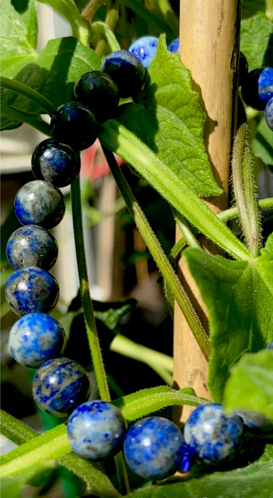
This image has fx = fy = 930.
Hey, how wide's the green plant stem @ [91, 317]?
Looks like 0.2 centimeters.
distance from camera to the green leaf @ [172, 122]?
That's 17.2 centimeters.
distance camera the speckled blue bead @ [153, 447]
I'd say 14.0 centimeters.
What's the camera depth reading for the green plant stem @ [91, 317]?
Depth: 16.3 centimeters.
